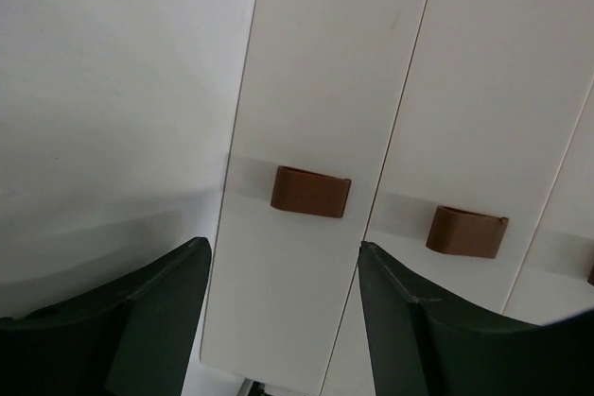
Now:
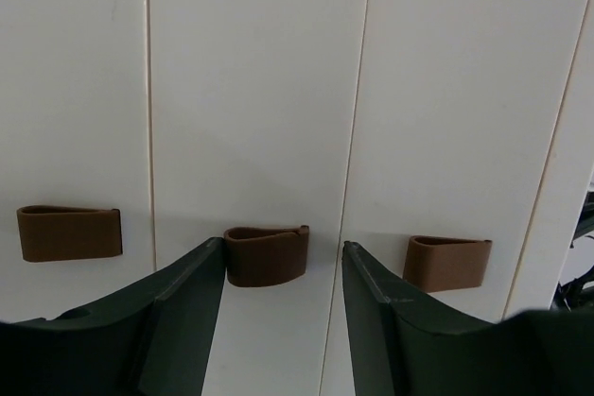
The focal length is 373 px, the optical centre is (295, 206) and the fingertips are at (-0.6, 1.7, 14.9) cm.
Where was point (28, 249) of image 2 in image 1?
[275, 198]
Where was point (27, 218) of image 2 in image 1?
[283, 173]
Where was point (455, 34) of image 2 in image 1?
out of view
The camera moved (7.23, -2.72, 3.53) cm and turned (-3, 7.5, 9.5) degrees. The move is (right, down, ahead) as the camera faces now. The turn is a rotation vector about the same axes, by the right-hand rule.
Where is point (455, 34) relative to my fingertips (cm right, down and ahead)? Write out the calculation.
Match in image 1: out of view, so can't triangulate
Depth by eye: about 13.2 cm
Right of the camera = (x - centre x) * depth / focal length = (455 - 295) * 13.2 / 373 = 5.7 cm
Down from the camera = (y - centre y) * depth / focal length = (34 - 206) * 13.2 / 373 = -6.1 cm
From the fingertips = (right, down, depth) - fingertips = (5.7, -6.1, 13.2) - (-0.6, 1.7, 14.9) = (6.3, -7.8, -1.7) cm
Between the fingers? no
